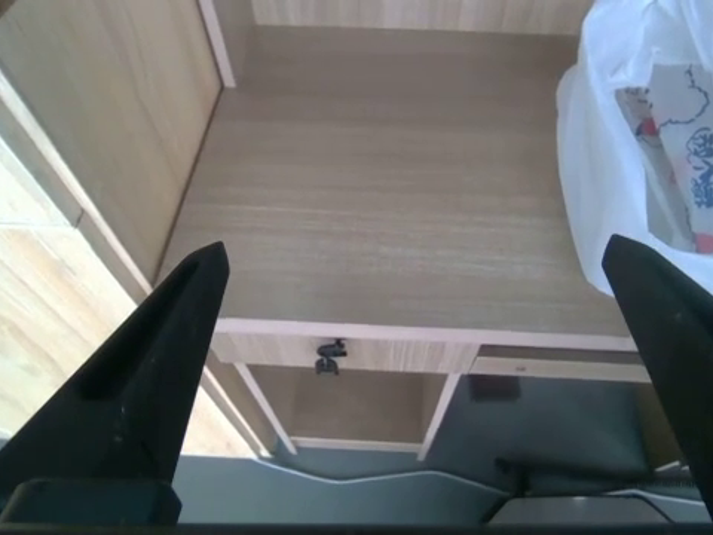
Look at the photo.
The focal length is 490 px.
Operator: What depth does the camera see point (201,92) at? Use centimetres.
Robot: It's roughly 57.7cm from the lens.
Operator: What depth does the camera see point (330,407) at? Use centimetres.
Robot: It's roughly 101.0cm from the lens.
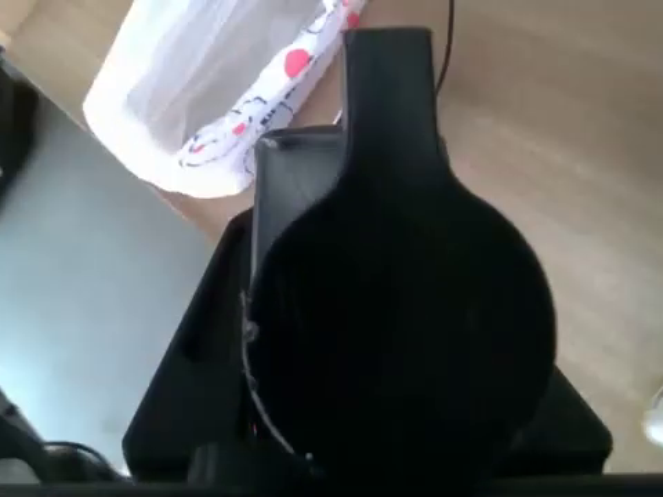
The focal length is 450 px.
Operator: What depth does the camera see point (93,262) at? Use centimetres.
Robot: It's roughly 145.4cm from the lens.
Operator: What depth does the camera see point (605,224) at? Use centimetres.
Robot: It's roughly 39.4cm from the lens.
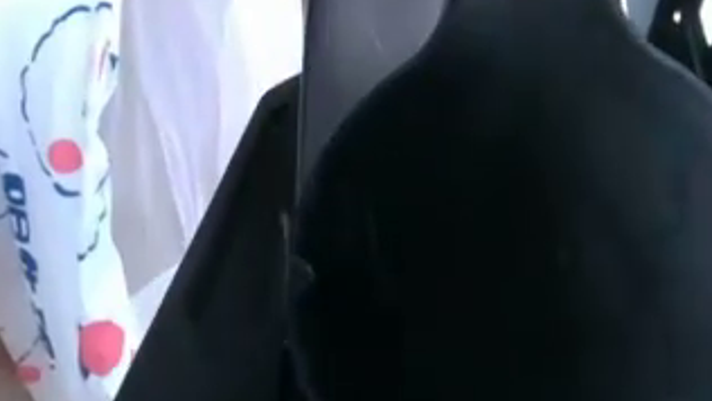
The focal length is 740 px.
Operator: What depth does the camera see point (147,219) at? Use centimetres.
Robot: It's roughly 48.6cm from the lens.
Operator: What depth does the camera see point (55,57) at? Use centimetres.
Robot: It's roughly 26.6cm from the lens.
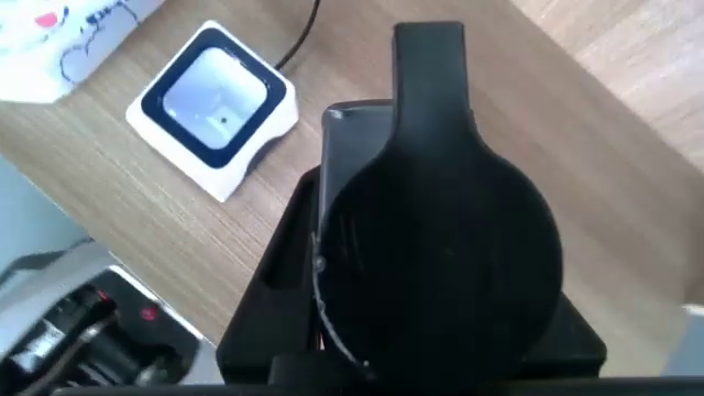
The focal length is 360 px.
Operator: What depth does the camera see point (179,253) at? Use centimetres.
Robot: It's roughly 31.4cm from the lens.
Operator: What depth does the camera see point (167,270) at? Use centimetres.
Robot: It's roughly 30.9cm from the lens.
